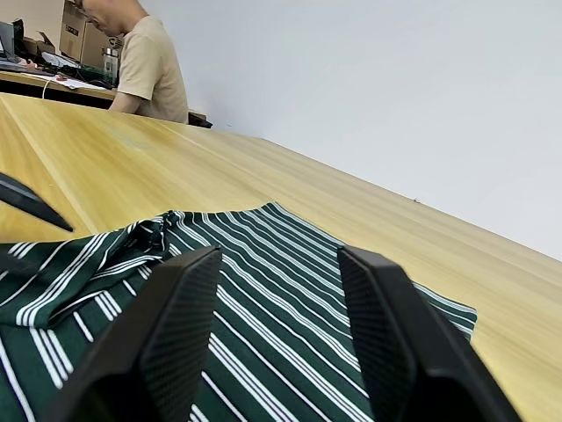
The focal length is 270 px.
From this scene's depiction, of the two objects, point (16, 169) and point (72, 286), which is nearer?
point (72, 286)

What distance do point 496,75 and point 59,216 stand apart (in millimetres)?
799

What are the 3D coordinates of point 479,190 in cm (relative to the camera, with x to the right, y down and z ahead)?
(46.4, -8.5, 62.6)

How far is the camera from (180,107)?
969 mm

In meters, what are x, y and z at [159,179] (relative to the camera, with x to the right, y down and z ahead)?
(-0.178, -0.069, 0.391)

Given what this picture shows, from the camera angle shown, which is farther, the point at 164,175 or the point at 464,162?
the point at 464,162

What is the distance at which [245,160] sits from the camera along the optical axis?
0.62 m

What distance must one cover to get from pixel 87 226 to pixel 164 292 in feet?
0.76

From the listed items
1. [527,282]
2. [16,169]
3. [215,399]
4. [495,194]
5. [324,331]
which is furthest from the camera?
[495,194]

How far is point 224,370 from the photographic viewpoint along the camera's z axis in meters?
0.16

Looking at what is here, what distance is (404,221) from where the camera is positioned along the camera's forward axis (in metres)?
0.51

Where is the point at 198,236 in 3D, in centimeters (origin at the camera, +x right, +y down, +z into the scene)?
(-8.6, 1.1, 27.8)

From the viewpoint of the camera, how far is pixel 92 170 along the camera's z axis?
0.36m

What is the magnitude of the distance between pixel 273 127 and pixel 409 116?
1.527ft

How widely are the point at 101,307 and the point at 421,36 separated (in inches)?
32.80

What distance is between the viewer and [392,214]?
1.775 ft

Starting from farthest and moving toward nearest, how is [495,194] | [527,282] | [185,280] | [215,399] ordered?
[495,194] → [527,282] → [215,399] → [185,280]

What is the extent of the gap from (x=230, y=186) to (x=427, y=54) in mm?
596

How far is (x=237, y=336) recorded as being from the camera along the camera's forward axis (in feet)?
0.60

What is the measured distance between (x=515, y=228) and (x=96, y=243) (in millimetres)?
767

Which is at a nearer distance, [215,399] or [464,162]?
[215,399]

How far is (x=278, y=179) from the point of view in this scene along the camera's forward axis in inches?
21.83

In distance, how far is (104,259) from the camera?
0.668ft
